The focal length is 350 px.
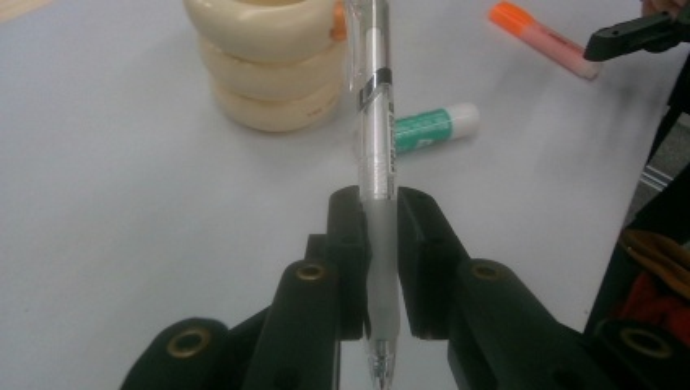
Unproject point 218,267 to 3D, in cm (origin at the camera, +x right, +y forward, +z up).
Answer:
(-7.7, 21.6, -4.4)

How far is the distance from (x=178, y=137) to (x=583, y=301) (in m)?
0.30

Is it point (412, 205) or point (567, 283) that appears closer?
point (412, 205)

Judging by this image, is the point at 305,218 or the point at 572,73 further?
the point at 572,73

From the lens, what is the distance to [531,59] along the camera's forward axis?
13.62 inches

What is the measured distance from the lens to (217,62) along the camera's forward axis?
0.22 m

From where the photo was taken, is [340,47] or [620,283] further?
[620,283]

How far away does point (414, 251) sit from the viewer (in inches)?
3.07

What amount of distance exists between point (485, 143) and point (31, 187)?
32.5 centimetres

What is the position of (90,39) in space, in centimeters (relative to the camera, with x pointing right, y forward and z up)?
(-21.7, 29.8, 13.3)

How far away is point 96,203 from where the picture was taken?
227 mm

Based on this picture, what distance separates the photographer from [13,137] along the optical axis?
0.803 ft

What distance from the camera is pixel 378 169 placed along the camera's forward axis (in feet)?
0.29

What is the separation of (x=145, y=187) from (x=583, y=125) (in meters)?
0.35

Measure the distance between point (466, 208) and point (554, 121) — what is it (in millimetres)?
132

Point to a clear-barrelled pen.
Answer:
(375, 137)

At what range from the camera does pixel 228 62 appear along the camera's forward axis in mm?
218

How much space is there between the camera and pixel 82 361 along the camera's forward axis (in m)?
0.18

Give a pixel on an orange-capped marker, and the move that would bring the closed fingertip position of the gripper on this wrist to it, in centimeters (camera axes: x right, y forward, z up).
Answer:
(542, 36), offset (18.5, 23.2, 16.4)
